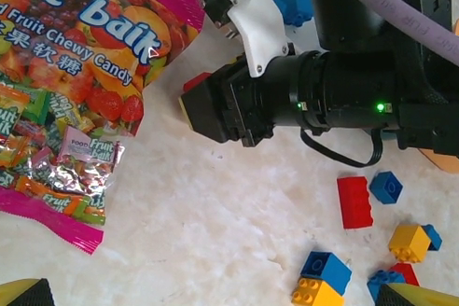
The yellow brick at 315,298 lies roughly 321 millimetres from the fingertips.
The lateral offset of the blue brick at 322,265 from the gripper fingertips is 118 millimetres to the right.
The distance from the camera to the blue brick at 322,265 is 396 millimetres.
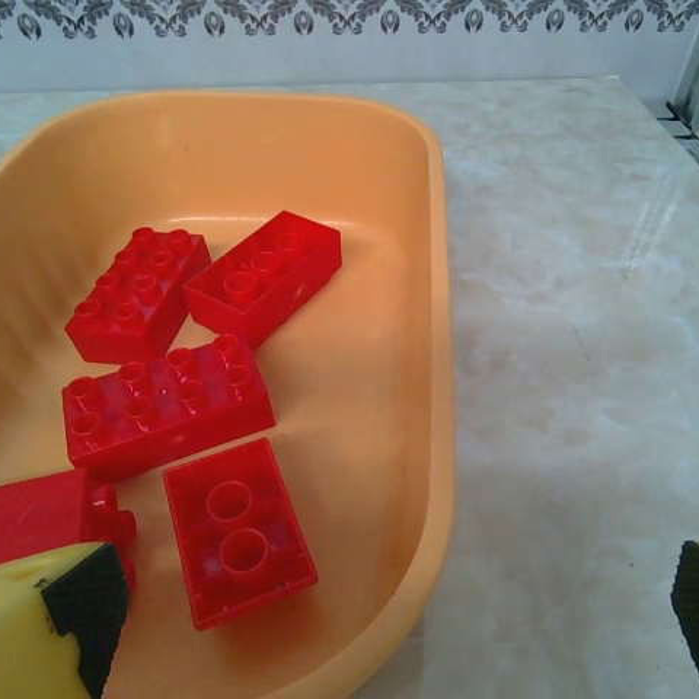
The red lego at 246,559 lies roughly 76 millimetres from the fingertips.
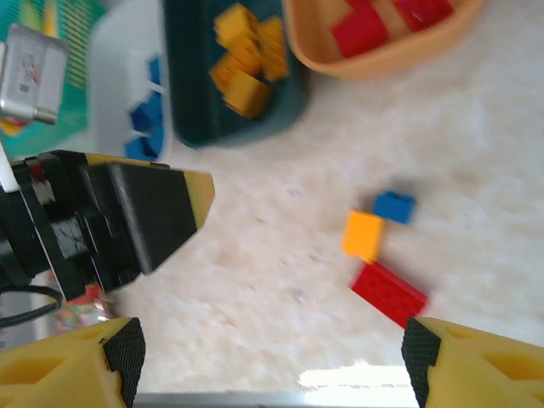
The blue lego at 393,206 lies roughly 226 millimetres from the fingertips.
